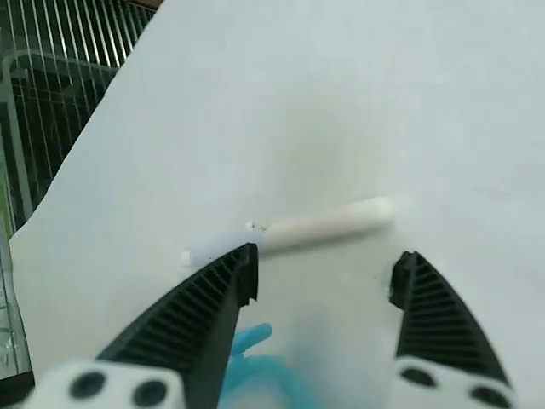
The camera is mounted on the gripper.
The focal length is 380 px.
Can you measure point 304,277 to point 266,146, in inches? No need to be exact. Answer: ~3in
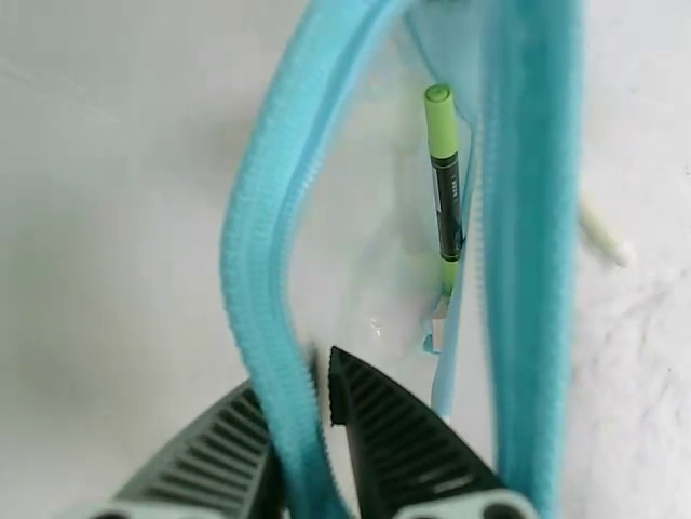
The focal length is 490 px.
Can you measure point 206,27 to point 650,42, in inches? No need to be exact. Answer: ~10in
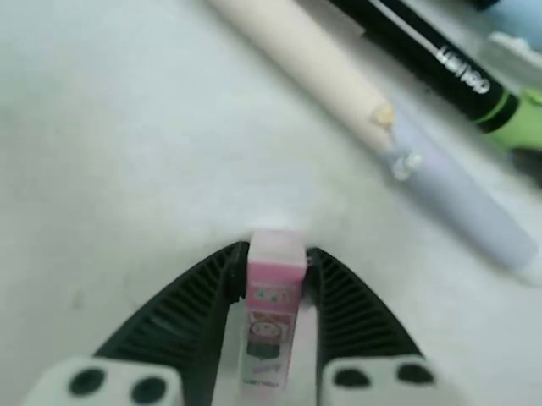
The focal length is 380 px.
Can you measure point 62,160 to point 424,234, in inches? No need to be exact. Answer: ~5in
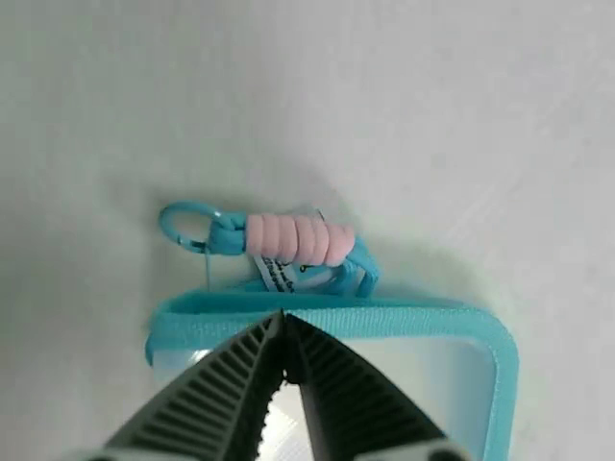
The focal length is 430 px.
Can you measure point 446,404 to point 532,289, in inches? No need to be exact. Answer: ~3in
